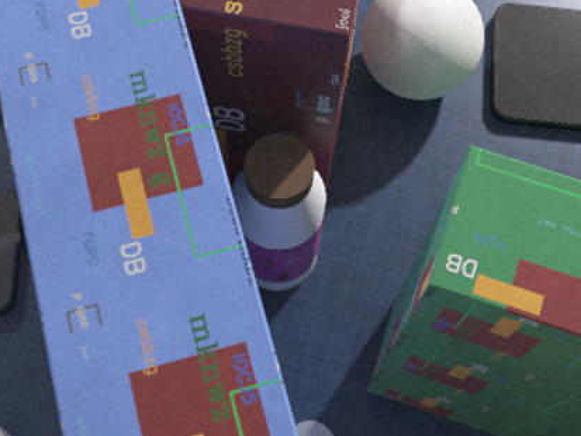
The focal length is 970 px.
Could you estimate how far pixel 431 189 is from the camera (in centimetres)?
53.8

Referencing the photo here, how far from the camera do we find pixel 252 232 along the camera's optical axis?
0.44 meters

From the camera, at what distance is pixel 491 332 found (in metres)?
0.33

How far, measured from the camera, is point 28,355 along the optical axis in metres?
0.50

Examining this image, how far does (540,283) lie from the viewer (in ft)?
1.02

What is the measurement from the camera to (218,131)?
44.9cm

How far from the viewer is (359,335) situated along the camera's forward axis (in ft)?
1.68

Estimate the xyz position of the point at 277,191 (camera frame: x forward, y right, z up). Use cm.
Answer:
(40.5, -0.5, 1.1)

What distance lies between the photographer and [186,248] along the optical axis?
26.0cm

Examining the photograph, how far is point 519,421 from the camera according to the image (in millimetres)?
445
